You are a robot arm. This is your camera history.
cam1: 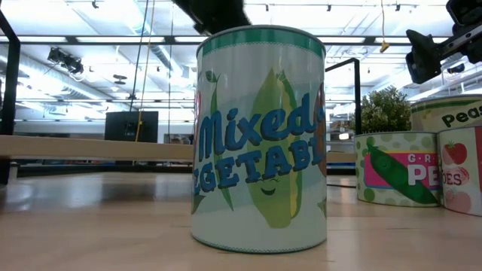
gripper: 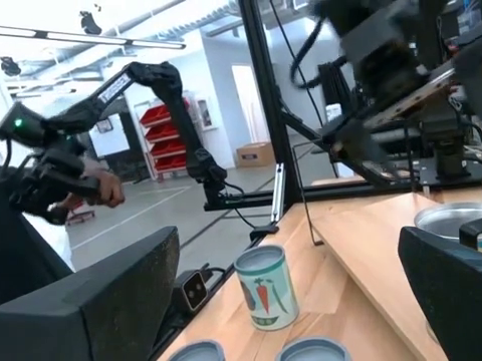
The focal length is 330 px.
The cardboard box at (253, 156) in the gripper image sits 5159 millimetres from the camera.
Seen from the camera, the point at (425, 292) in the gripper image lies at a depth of 88 millimetres.
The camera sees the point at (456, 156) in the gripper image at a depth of 628 millimetres.
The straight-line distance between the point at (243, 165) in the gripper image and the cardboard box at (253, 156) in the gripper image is 247 millimetres.
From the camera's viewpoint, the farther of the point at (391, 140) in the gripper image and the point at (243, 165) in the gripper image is the point at (243, 165) in the gripper image.
